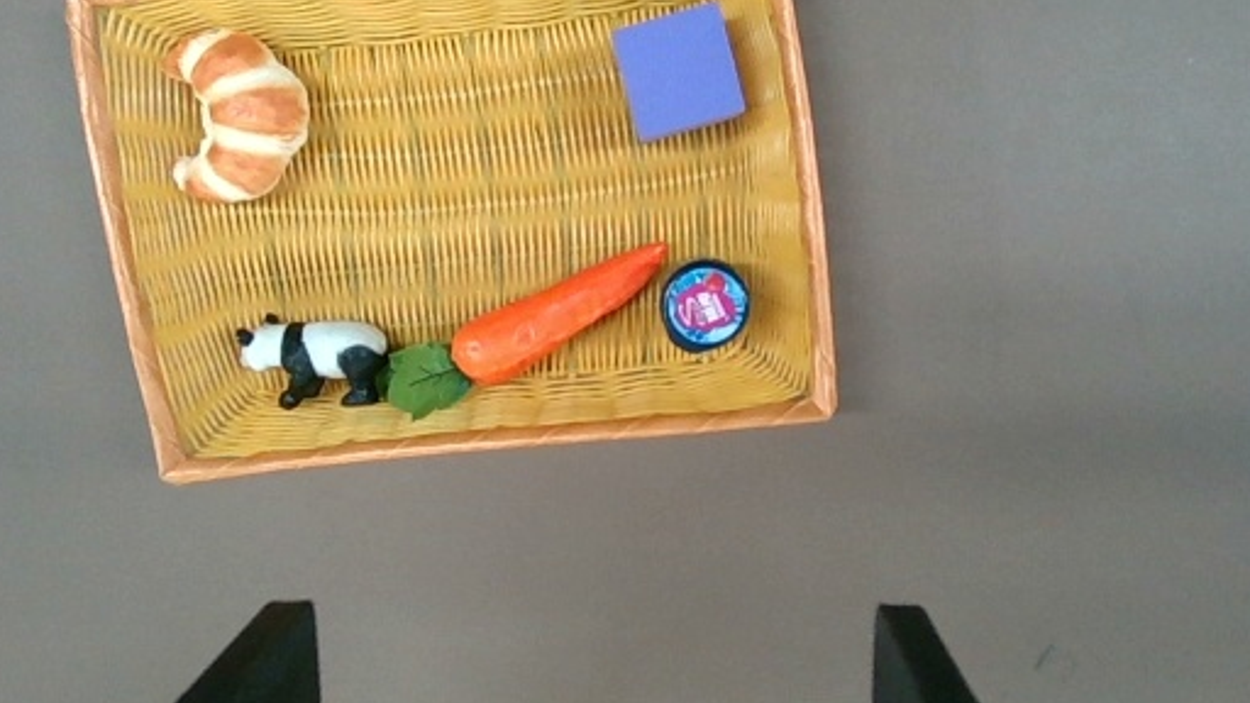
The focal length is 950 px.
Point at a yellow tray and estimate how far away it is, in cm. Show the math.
Position in the image: (447, 194)
Edge pixels: (107, 241), (815, 160)
Span in the image = √((815 - 107)² + (241 - 160)²) = 713 px
Real span ≈ 39.7 cm
Distance from the camera = focal length × real span / span in the image = 950 × 39.7 / 713 = 52.9 cm
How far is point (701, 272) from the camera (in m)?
0.501
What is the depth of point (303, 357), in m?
0.562
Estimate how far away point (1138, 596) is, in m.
0.616
